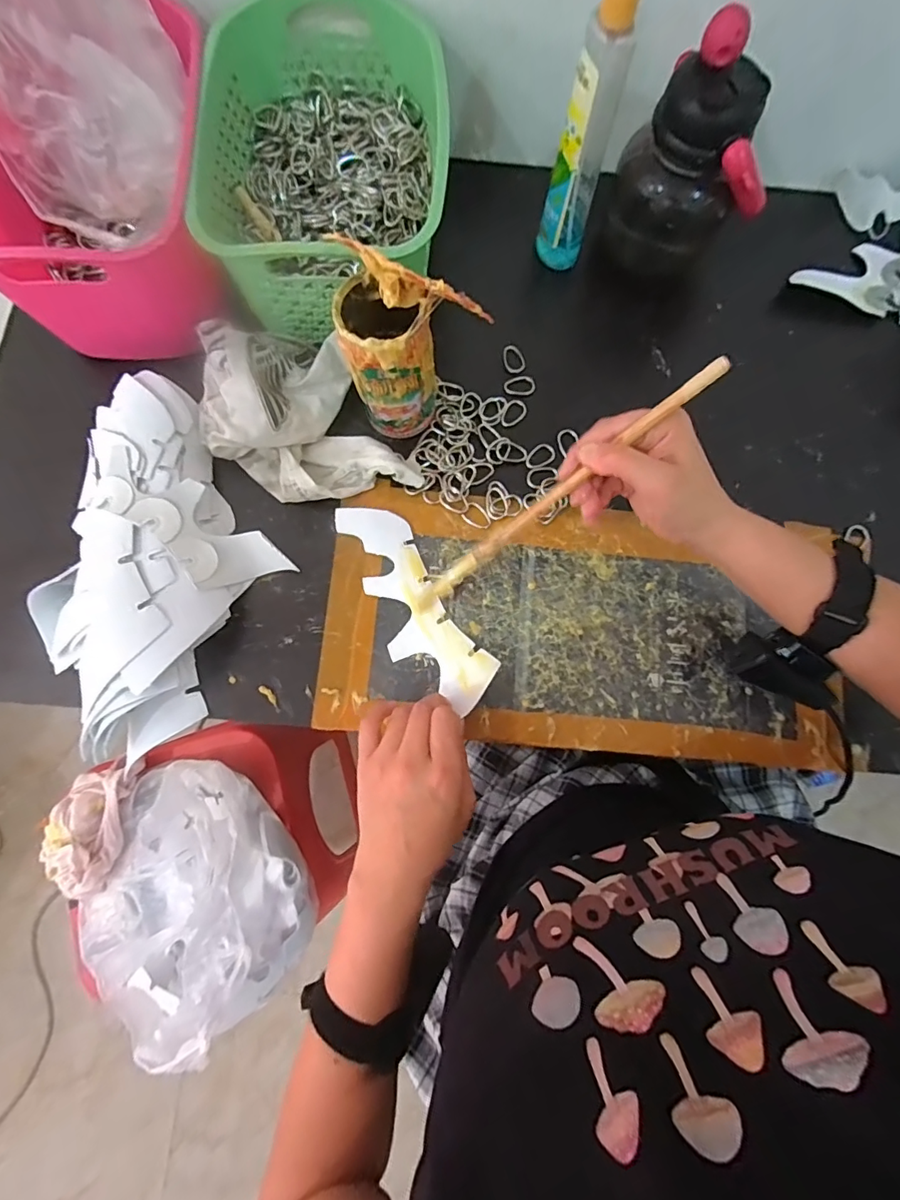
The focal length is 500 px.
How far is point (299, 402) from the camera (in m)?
0.39
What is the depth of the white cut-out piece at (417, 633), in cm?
41.9
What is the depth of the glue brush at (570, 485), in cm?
36.2
